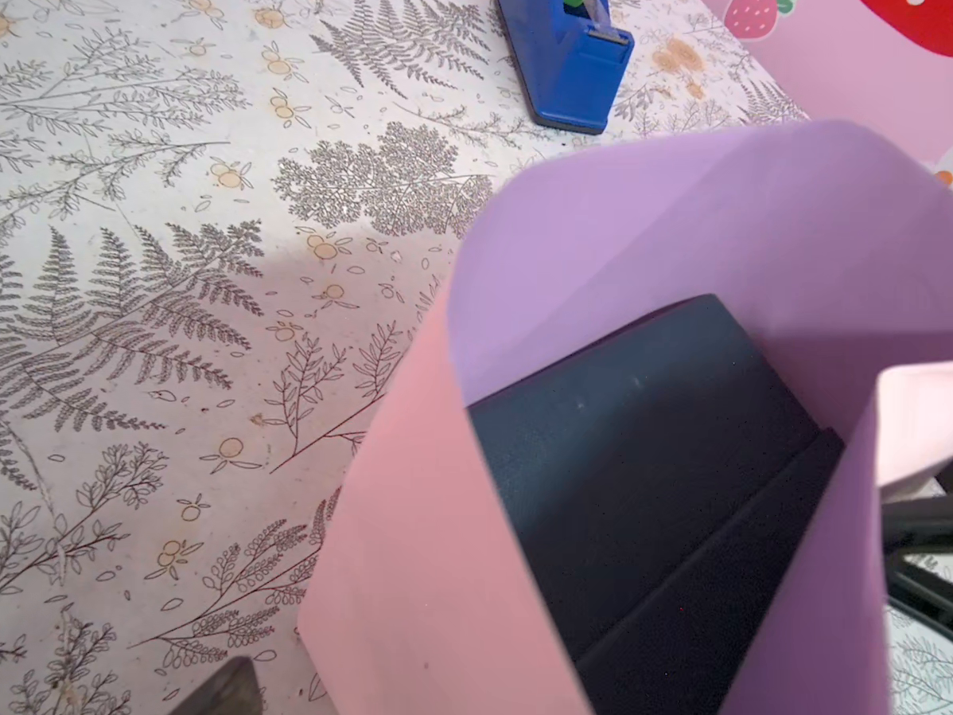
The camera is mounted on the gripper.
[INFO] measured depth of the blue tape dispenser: 36 centimetres
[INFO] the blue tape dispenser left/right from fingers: Right 4 centimetres
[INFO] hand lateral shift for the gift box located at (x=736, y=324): Right 7 centimetres
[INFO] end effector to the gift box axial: 8 centimetres
